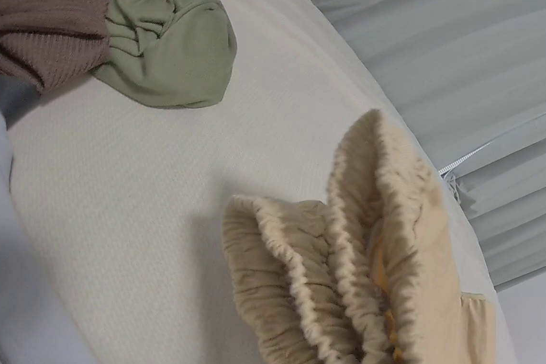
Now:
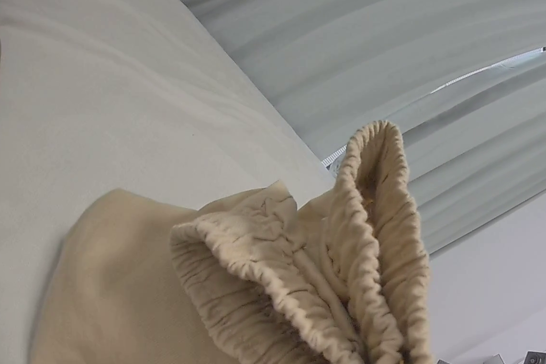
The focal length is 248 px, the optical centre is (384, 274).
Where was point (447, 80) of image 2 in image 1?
out of view
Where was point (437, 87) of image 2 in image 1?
out of view
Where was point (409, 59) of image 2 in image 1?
[529, 78]
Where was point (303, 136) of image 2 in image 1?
[423, 146]
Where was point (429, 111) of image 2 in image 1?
[544, 130]
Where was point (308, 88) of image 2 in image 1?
[433, 101]
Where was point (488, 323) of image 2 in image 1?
out of view
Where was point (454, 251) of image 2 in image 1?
out of view
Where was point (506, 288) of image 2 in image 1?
out of view
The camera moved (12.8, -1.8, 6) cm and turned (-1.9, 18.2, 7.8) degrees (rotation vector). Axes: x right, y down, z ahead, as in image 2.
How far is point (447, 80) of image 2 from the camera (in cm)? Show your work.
Match in image 1: out of view, so can't triangulate
Depth by eye ≈ 100.5 cm
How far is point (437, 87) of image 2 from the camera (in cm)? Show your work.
Match in image 1: out of view, so can't triangulate
Depth by eye ≈ 102.7 cm
